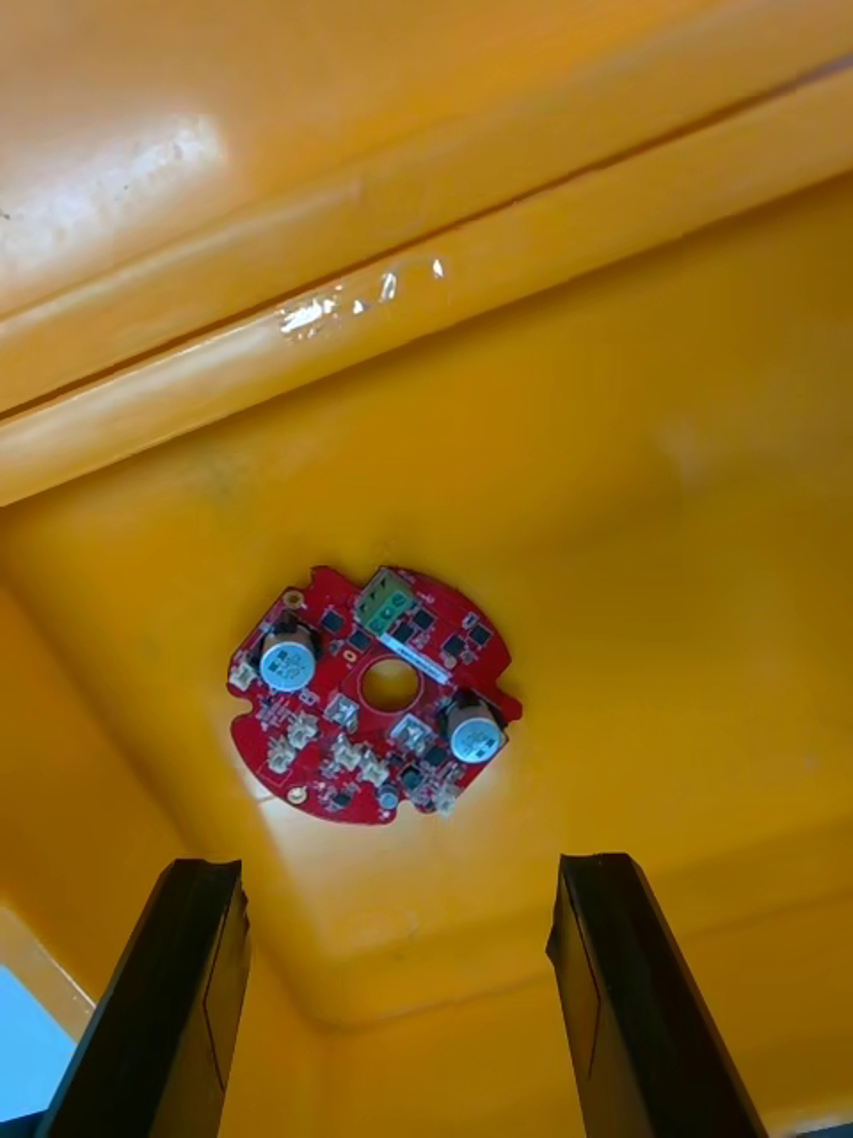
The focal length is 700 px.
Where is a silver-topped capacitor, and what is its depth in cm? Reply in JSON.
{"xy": [283, 662], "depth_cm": 19.9}
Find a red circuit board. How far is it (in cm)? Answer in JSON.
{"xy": [448, 646], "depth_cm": 22.1}
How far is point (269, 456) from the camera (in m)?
0.201
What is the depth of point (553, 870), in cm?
27.2
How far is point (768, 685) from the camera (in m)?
0.238
